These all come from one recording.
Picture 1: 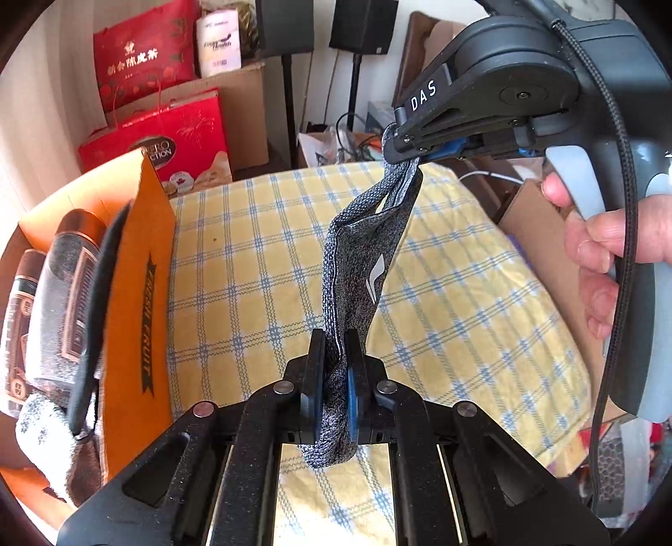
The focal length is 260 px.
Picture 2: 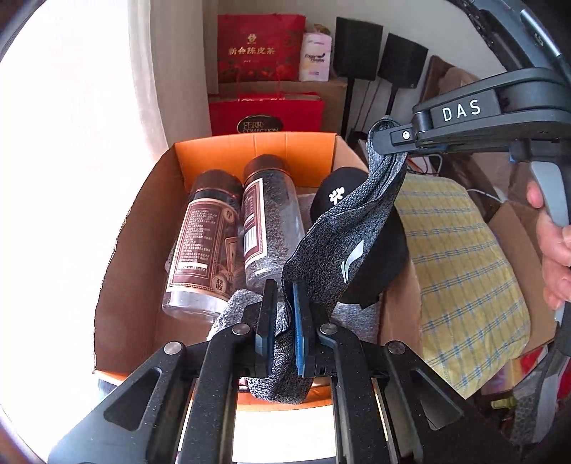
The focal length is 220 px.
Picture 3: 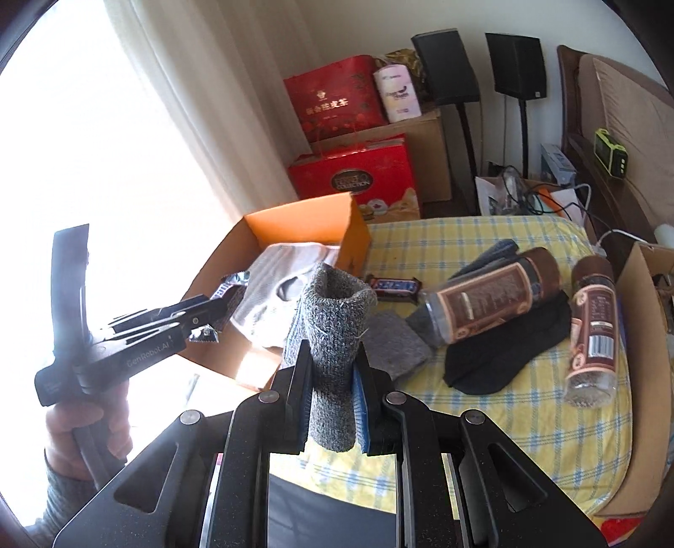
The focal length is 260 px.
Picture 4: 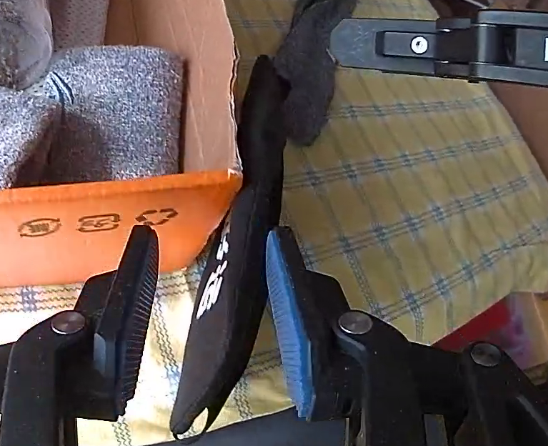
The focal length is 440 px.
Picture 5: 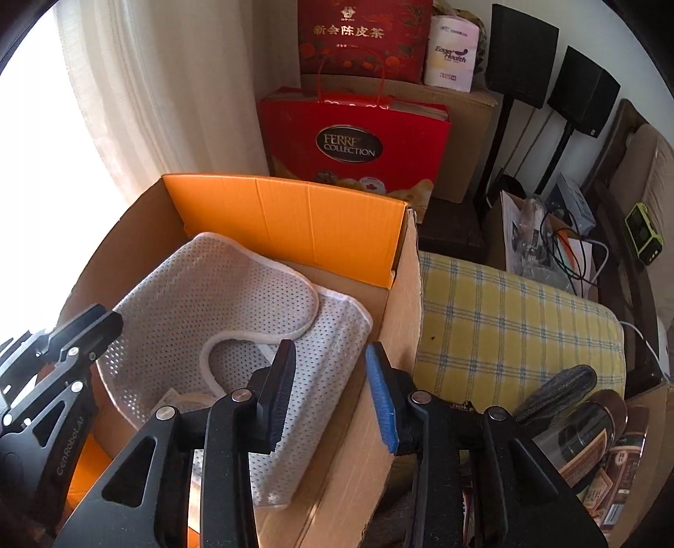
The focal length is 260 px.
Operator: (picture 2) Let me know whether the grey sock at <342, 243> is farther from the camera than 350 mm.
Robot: no
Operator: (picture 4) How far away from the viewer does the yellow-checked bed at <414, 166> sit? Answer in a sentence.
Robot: The yellow-checked bed at <414, 166> appears at a camera distance of 319 mm.
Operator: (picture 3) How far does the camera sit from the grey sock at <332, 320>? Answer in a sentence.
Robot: The grey sock at <332, 320> has a depth from the camera of 102 mm.
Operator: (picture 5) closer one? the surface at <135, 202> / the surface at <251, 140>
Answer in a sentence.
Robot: Between the surface at <135, 202> and the surface at <251, 140>, the one closer to the camera is the surface at <135, 202>.
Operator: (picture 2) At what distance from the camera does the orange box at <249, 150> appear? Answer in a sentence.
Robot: The orange box at <249, 150> lies at roughly 292 mm from the camera.
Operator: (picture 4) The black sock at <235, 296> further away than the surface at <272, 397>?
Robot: no
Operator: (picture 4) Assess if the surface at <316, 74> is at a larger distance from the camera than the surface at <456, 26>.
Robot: yes
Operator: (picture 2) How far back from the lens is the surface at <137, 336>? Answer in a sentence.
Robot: From where the picture was taken, the surface at <137, 336> is about 165 mm away.
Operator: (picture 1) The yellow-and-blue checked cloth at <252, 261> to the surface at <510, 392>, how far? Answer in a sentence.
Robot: The yellow-and-blue checked cloth at <252, 261> and the surface at <510, 392> are 255 mm apart.
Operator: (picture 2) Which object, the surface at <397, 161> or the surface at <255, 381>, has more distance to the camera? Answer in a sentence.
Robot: Depth comparison of the surface at <397, 161> and the surface at <255, 381>: the farther is the surface at <397, 161>.
